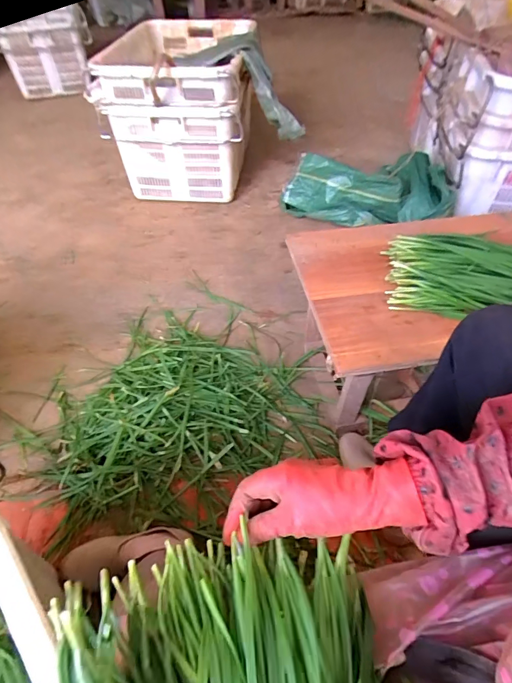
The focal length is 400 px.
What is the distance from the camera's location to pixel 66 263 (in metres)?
1.262

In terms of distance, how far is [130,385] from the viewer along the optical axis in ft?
3.013

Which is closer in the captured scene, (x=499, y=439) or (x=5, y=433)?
(x=499, y=439)

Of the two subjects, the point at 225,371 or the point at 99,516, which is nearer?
the point at 99,516

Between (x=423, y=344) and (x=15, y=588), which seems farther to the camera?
(x=423, y=344)

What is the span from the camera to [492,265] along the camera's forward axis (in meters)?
0.704

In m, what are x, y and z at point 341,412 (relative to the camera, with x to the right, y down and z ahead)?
(0.171, 0.141, 0.789)

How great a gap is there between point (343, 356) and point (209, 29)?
61.04 inches

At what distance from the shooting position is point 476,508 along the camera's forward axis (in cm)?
31.0

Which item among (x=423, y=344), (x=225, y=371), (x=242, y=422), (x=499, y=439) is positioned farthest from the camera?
(x=225, y=371)

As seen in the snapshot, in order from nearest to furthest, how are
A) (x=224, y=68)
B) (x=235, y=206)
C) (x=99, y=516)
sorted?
(x=99, y=516) < (x=224, y=68) < (x=235, y=206)

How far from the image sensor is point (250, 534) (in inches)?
14.25

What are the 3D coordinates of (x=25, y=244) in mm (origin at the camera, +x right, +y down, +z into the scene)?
(-767, -322, 1316)

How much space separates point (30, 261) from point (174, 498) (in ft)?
3.114

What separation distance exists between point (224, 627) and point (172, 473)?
502 mm

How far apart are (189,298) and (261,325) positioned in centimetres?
23.0

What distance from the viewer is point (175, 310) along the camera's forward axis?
3.709 feet

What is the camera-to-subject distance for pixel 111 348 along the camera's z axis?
3.402ft

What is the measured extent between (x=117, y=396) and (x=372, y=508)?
675 millimetres

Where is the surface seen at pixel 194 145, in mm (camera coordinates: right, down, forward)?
(-202, -641, 1298)

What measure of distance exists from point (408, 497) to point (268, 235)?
114.3 cm

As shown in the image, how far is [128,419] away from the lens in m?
0.825

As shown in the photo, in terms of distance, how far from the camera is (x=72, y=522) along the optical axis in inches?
28.54
